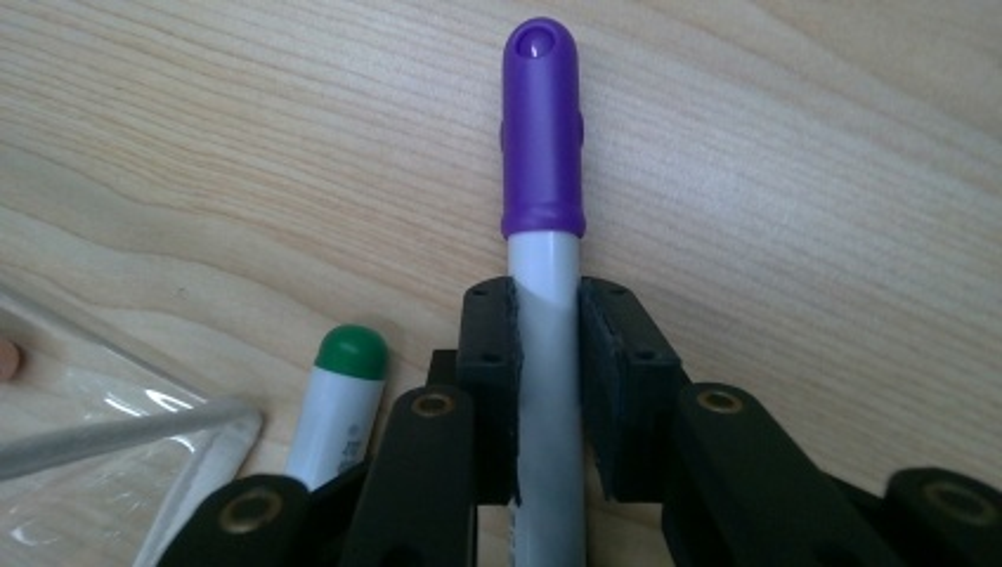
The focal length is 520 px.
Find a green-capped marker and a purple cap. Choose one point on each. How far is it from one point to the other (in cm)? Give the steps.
Green-capped marker: at (343, 390), depth ≈ 10.3 cm
Purple cap: at (544, 131), depth ≈ 8.6 cm
Difference in the image plane ≈ 6.1 cm
Depth difference = 10.3 - 8.6 = 1.7 cm
Distance = √(difference in the image plane² + depth difference²) = √(6.1² + 1.7²) = 6.3 cm
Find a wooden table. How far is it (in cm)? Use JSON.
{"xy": [830, 178], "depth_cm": 11.1}
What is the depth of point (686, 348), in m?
0.11
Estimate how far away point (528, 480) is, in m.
0.09
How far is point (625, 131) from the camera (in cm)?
11.7
